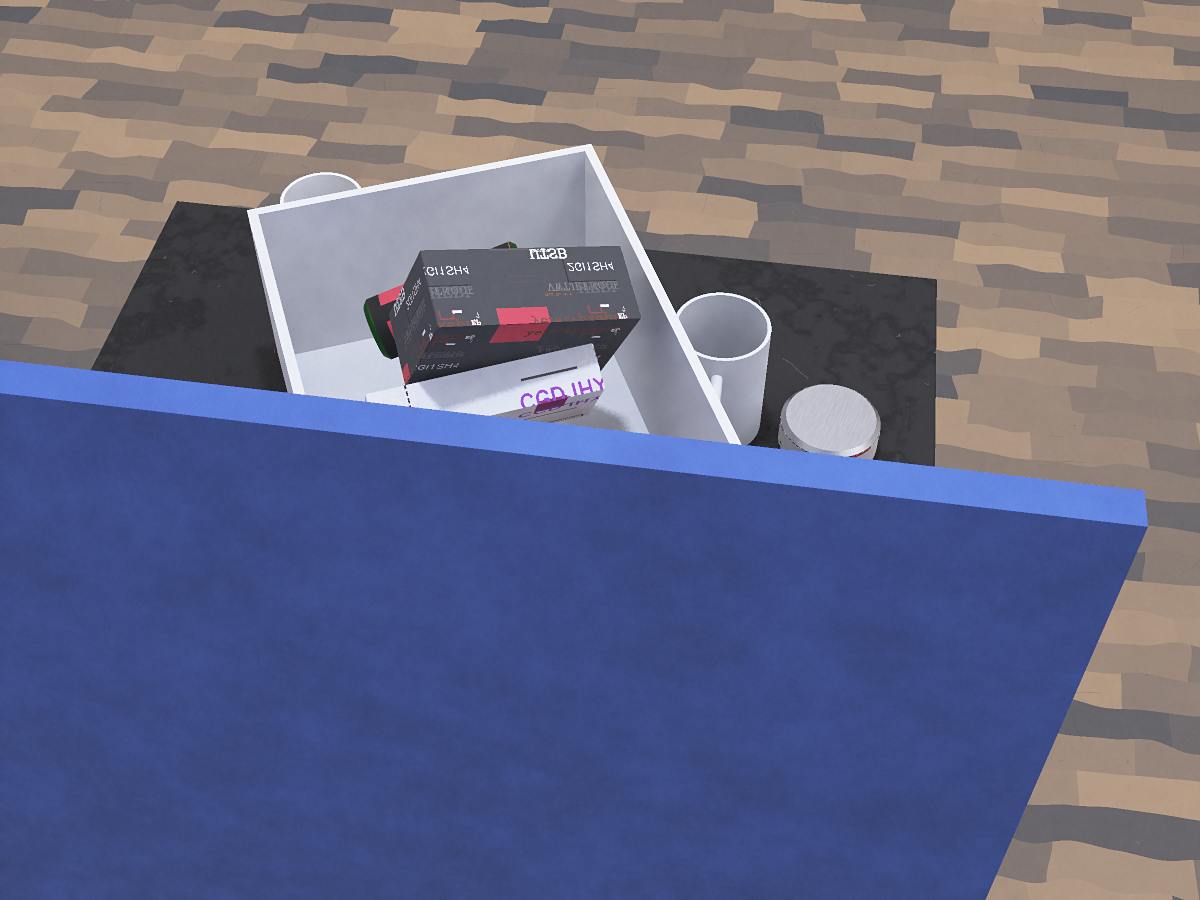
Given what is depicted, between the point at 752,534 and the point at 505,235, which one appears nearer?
the point at 752,534

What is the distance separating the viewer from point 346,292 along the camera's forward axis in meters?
1.377

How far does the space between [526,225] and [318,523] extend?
689 millimetres

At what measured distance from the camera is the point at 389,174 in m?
2.610

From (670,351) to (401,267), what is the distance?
29.1 cm

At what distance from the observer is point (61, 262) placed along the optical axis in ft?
8.077

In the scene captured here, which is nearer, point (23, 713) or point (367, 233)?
point (23, 713)

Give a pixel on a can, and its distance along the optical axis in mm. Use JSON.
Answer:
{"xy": [829, 422], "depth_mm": 1317}

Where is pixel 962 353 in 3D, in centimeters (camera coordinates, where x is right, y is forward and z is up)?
(54.7, 233.6, 14.6)

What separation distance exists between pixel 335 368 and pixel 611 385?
250 millimetres

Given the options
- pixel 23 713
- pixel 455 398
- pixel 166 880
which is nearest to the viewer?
pixel 23 713

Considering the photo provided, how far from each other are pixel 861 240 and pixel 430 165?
73.5 cm

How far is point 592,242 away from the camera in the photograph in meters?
1.394

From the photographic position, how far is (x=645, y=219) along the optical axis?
2.536 m

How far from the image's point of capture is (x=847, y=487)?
0.668 metres

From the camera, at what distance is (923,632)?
0.734 m

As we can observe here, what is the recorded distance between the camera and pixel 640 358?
1.319m

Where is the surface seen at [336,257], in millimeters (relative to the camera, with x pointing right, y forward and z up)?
(-229, 1344, 167)
